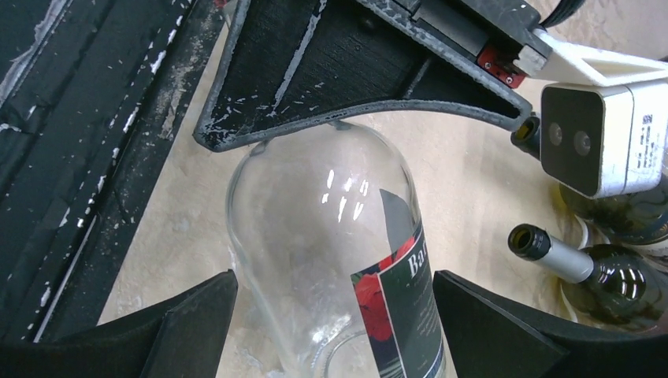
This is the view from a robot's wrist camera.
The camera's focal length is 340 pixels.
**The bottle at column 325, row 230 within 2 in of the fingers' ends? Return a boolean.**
True

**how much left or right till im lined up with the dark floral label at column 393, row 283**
Right 24 mm.

